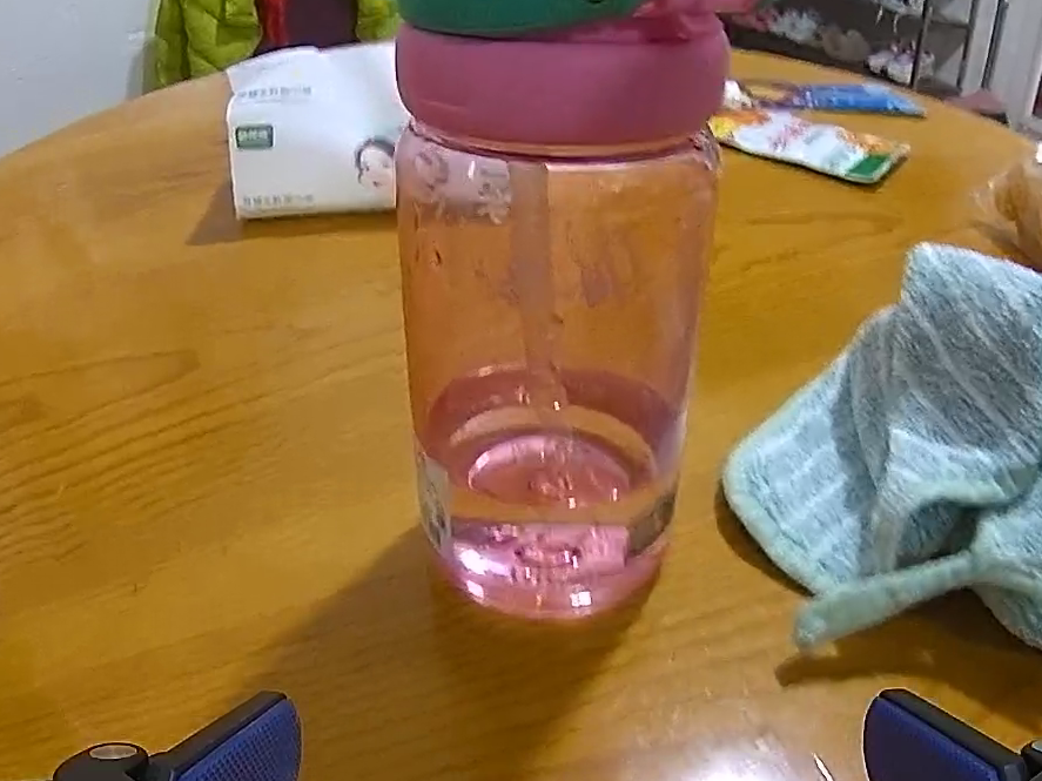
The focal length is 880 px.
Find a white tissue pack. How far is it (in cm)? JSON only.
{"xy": [317, 121], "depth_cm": 47.1}
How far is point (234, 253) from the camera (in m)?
0.45
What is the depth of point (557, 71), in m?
0.16
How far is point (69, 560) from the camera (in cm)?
26.0
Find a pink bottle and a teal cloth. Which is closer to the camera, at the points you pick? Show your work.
Pink bottle: at (565, 52), depth ~ 15.7 cm
Teal cloth: at (949, 455), depth ~ 25.7 cm
Compare the depths: 15.7 < 25.7
Closer: pink bottle
